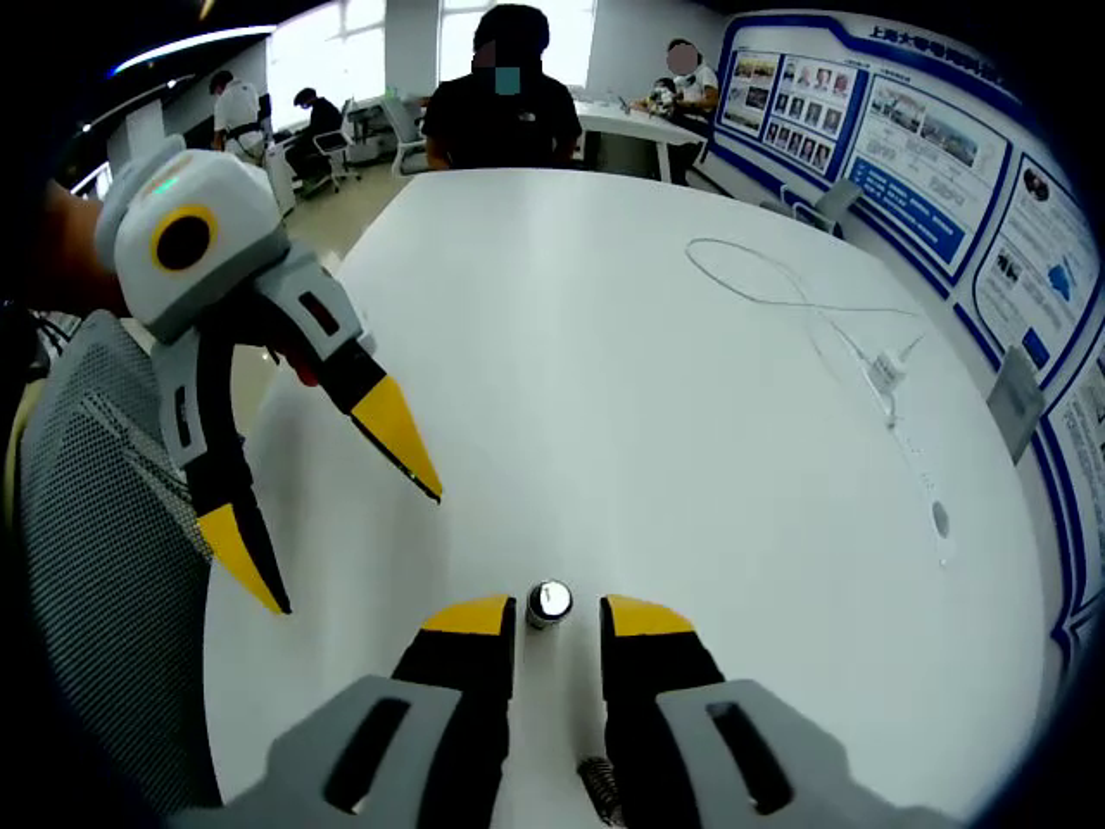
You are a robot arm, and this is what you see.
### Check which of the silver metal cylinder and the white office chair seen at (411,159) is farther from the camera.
white office chair

